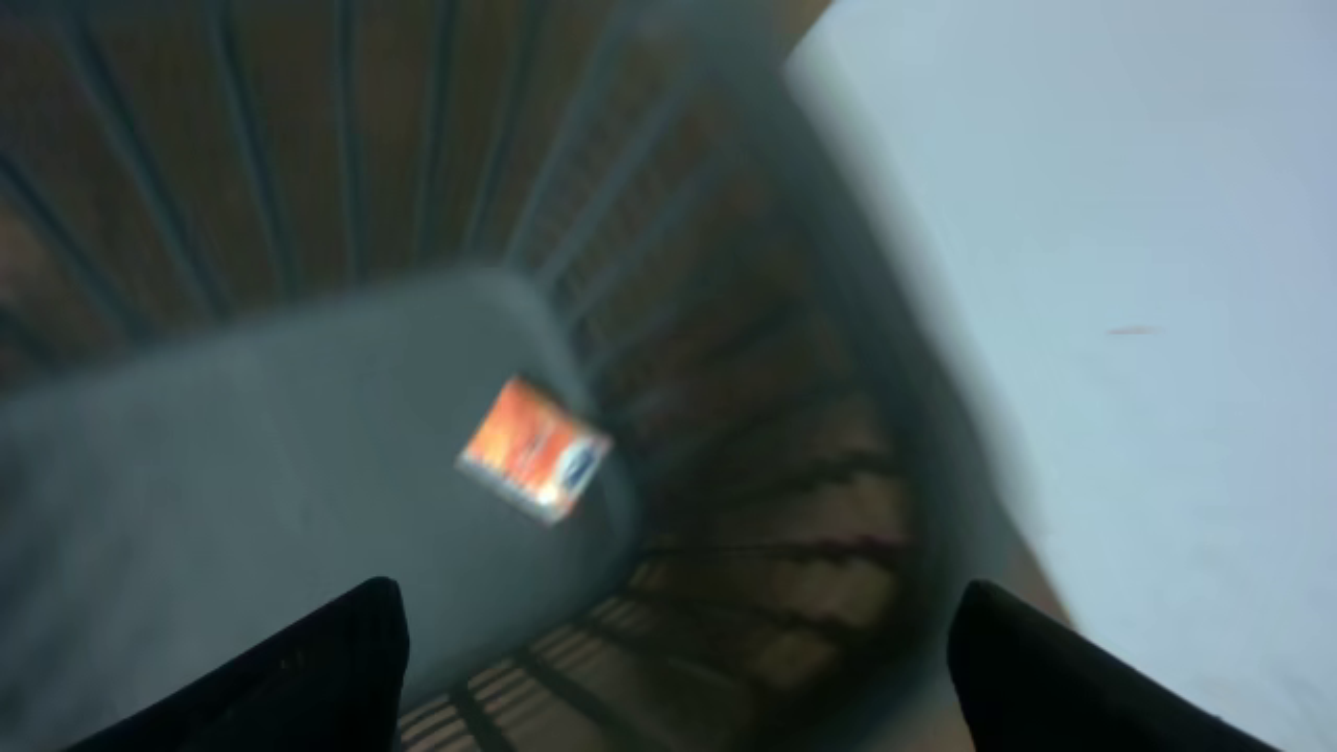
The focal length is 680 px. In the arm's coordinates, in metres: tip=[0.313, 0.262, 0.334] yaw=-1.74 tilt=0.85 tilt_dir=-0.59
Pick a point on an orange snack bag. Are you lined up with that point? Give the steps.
Orange snack bag: at (531, 452)
Where the gripper would land if lowered vertically: (425, 593)
Error right in the picture ≈ 0.051 m
Error up in the picture ≈ 0.081 m
Picture right, in the arm's axes = (cos(yaw), sin(yaw)) = (cos(-1.74), sin(-1.74)) = (-0.168, -0.986)
Picture up, in the arm's axes = (-sin(yaw), cos(yaw)) = (0.986, -0.168)
Move = error right × picture right + error up × picture up = 0.051 × (-0.168, -0.986) + 0.081 × (0.986, -0.168) = (0.071, -0.064) m
New position = tip + move = (0.313, 0.262) + (0.071, -0.064) = (0.384, 0.198) m
Distance to move = √(0.071² + (-0.064)²) = 0.096 m
Lined up (within 0.02 m)? 0.096 ≥ 0.02, so no
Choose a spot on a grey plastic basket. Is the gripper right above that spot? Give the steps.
Grey plastic basket: at (276, 155)
Where the gripper would land if lowered vertically: (425, 593)
Error right in the picture ≈ -0.090 m
Error up in the picture ≈ 0.168 m
Picture right, in the arm's axes = (cos(yaw), sin(yaw)) = (cos(-1.74), sin(-1.74)) = (-0.168, -0.986)
Picture up, in the arm's axes = (-sin(yaw), cos(yaw)) = (0.986, -0.168)
Move = error right × picture right + error up × picture up = -0.090 × (-0.168, -0.986) + 0.168 × (0.986, -0.168) = (0.181, 0.061) m
New position = tip + move = (0.313, 0.262) + (0.181, 0.061) = (0.494, 0.323) m
Distance to move = √(0.181² + 0.061²) = 0.191 m
Lined up (within 0.02 m)? 0.191 ≥ 0.02, so no
